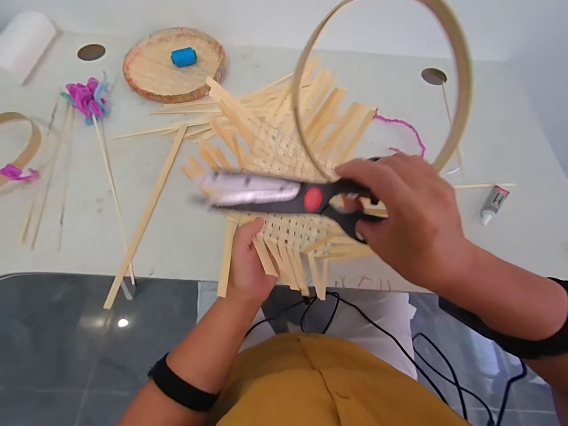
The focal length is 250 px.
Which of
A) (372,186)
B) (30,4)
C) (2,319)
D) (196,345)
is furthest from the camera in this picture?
(2,319)

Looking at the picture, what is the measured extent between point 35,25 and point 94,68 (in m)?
0.125

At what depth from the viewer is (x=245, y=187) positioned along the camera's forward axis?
16.2cm

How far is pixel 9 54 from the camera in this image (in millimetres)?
506

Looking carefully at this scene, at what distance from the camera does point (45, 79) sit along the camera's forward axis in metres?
0.540

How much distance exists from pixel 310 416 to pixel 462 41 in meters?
0.360

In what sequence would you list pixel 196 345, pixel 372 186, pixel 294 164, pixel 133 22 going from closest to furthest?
pixel 372 186 < pixel 196 345 < pixel 294 164 < pixel 133 22

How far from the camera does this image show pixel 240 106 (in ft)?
1.061

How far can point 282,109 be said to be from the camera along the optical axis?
1.229ft

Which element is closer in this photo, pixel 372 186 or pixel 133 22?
pixel 372 186

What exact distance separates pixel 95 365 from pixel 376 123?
4.067ft

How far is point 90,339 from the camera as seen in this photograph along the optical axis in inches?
39.38

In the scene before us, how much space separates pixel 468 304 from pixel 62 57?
853mm

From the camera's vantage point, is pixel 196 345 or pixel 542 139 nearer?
pixel 196 345

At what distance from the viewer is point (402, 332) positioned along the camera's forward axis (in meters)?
0.591

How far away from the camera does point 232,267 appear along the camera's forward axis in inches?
12.13

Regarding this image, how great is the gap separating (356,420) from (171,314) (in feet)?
3.449

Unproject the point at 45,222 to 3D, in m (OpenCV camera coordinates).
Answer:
(-0.385, 0.016, 0.408)

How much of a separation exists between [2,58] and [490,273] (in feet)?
2.888

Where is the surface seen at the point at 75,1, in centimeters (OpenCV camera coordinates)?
(-60.2, -61.2, 72.2)

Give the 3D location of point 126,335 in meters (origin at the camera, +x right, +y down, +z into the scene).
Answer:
(-0.627, 0.485, 1.008)

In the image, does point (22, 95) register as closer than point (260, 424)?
No

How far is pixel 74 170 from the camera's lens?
44.7 cm
